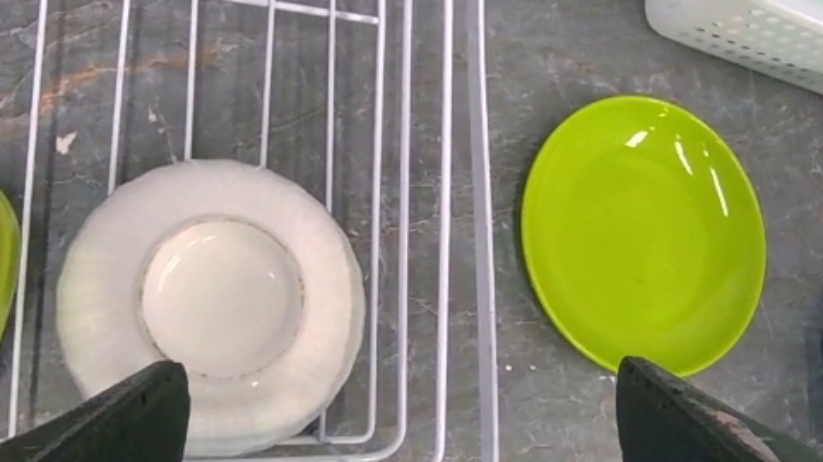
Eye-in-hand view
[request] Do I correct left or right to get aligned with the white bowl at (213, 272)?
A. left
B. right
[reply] A. left
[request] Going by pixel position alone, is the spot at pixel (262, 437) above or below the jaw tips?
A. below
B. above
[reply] A. below
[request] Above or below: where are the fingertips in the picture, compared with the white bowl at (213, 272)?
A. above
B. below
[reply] B. below
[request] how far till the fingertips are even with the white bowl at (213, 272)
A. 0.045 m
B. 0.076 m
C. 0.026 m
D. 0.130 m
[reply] B. 0.076 m
